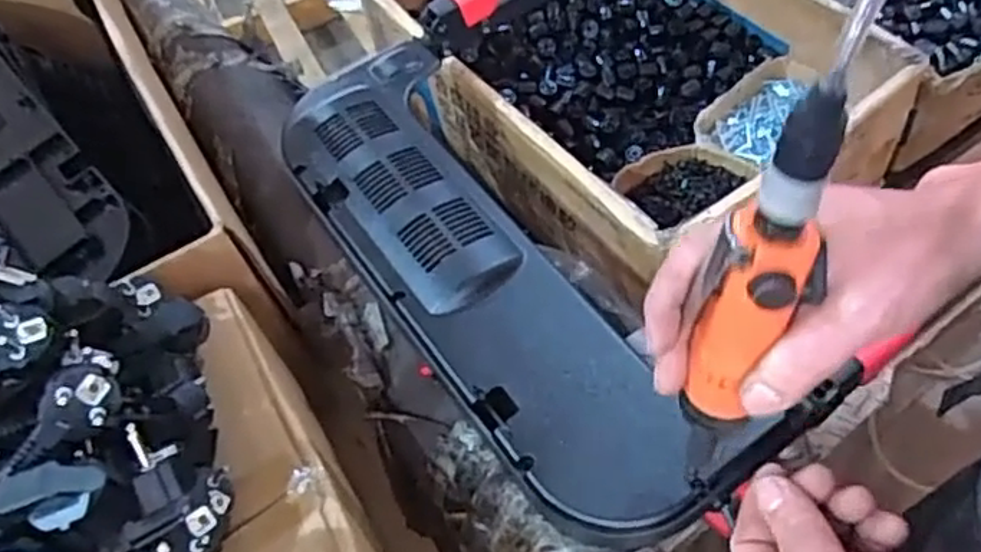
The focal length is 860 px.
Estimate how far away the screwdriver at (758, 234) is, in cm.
37.5
